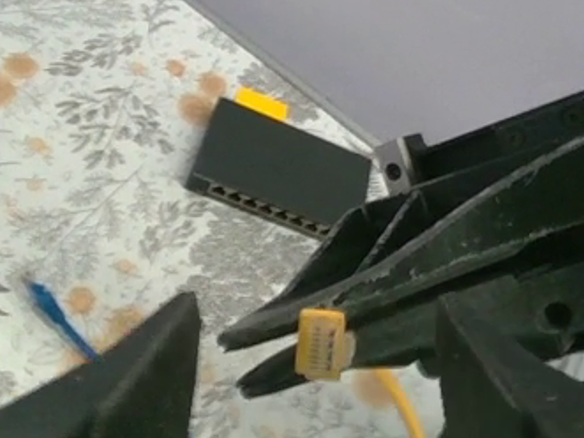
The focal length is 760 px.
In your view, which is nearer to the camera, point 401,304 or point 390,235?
point 401,304

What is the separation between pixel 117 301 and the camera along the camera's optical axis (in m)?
0.58

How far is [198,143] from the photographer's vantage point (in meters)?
0.70

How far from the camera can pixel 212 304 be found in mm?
606

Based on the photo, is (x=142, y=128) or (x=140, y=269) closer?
(x=140, y=269)

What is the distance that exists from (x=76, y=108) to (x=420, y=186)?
0.50 m

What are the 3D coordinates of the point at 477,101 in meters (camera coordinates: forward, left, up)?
(0.776, -0.193, 0.122)

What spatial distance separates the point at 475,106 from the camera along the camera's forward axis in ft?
2.56

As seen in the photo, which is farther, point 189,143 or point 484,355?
point 189,143

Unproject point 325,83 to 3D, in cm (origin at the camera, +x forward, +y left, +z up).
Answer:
(86.0, -3.9, 15.4)

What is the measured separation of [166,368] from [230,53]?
68.4cm

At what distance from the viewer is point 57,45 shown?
2.311 feet

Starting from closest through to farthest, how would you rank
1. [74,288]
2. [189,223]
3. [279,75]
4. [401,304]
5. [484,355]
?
[484,355], [401,304], [74,288], [189,223], [279,75]

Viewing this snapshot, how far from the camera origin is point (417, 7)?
0.75m

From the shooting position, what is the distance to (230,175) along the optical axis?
2.158 feet

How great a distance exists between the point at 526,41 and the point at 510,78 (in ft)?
0.14

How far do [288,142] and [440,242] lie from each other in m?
0.53

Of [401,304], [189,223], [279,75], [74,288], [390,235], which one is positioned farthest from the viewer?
[279,75]

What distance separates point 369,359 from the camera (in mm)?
187

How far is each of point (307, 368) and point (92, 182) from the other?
0.49m

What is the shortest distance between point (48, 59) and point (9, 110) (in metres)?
0.07

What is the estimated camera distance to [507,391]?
0.339 ft

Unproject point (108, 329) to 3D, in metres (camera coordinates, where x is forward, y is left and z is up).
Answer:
(0.562, 0.133, -0.080)
